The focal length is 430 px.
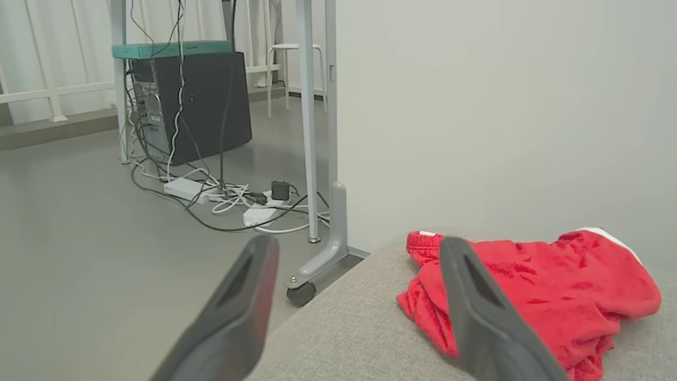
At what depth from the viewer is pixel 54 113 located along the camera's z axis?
250.1 cm

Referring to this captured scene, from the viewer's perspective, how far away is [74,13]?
8.102 ft

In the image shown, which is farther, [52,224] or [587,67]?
[52,224]

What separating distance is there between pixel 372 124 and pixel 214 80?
134.3 cm

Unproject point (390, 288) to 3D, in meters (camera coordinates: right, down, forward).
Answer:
(0.051, 0.095, 0.397)

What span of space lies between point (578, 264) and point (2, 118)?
2.877m

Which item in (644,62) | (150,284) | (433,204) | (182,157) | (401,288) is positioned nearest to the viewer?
(401,288)

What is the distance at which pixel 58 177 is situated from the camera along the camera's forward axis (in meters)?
1.953

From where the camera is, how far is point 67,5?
96.25 inches

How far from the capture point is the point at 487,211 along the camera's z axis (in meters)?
0.812

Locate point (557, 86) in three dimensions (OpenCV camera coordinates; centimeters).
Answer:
(35.8, -17.0, 67.4)

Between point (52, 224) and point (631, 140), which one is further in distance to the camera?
point (52, 224)

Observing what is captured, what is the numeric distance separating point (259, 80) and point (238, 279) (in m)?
3.871

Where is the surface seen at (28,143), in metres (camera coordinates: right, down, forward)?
(-1.675, -0.252, 2.422)

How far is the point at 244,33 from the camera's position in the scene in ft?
11.652

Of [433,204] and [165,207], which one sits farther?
[165,207]

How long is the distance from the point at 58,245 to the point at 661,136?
155.6 centimetres

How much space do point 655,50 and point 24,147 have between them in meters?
2.854

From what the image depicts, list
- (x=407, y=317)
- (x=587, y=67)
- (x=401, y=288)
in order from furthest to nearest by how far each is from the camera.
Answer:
(x=587, y=67) > (x=401, y=288) > (x=407, y=317)

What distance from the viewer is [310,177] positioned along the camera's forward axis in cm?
121.5

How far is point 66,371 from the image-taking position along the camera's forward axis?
843 mm

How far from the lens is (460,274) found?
0.088 metres

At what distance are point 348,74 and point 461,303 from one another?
34.58 inches
